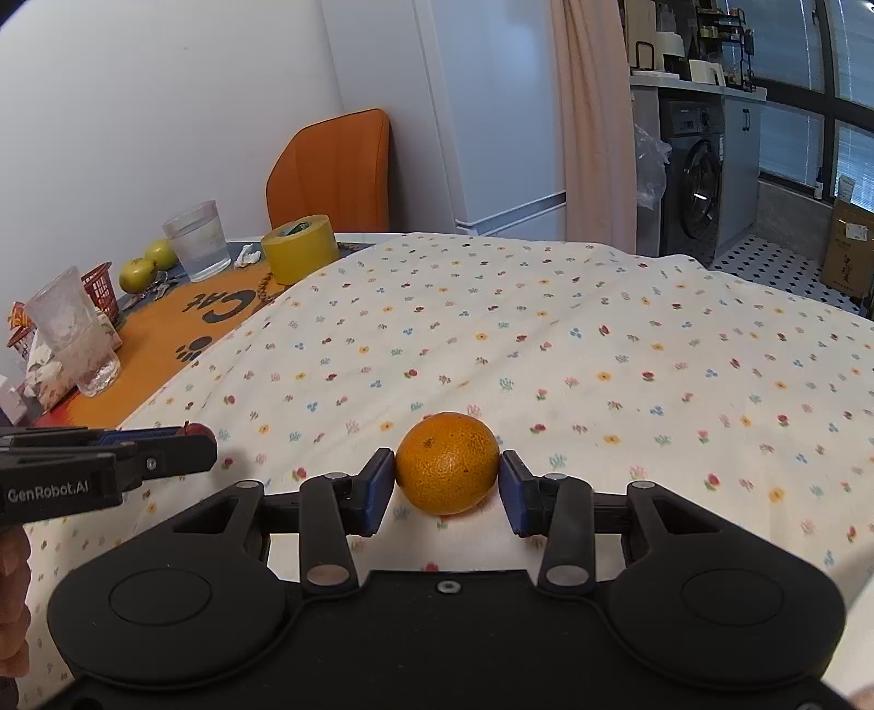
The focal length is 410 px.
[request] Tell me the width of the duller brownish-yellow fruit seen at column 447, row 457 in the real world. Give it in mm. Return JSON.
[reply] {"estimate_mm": 37}
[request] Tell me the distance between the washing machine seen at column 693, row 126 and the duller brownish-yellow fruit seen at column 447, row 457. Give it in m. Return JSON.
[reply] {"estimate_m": 1.657}
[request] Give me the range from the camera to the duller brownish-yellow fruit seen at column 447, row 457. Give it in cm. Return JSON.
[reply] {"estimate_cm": 13.4}
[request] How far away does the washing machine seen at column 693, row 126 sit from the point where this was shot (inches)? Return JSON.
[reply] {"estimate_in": 45.4}
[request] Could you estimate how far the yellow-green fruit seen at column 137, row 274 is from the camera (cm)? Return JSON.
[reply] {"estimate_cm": 52.4}
